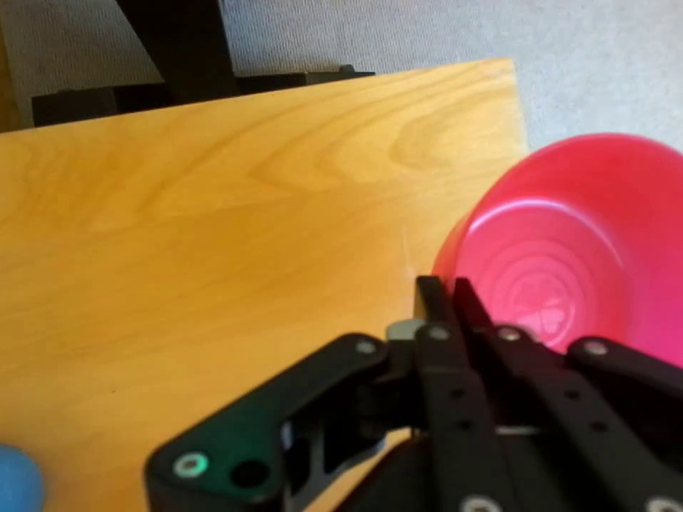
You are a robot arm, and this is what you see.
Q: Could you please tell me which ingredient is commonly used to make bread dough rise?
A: Yeast
Q: Check whether the bowl at [676, 264] lies at a greater depth than the point at [107, 25].
A: No
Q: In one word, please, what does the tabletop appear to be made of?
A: Wood
Q: For this image, determine the depth of the point at [165, 201]. Answer in a sentence.
A: Looking through the camera, the point at [165, 201] is about 315 millimeters away.
Q: The bowl at [676, 264] is how far from the point at [48, 268]? Answer in a sentence.
A: A straight line from the point at [48, 268] to the bowl at [676, 264] would be 322 millimeters long.
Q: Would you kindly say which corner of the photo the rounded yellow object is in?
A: The rounded object at the edge is actually blue rather than yellow, and it is in the bottom-left corner.
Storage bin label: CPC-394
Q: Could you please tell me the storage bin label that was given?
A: The storage bin label is CPC-394.
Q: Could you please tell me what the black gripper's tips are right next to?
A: The gripper's tips are right next to a round, open pinkish-red container.
Q: From where the camera stands, is the point at [71, 28] or the point at [590, 147] closer? Answer in a sentence.
A: Of the two, the point at [71, 28] and the point at [590, 147], the one nearest the camera is the point at [590, 147].
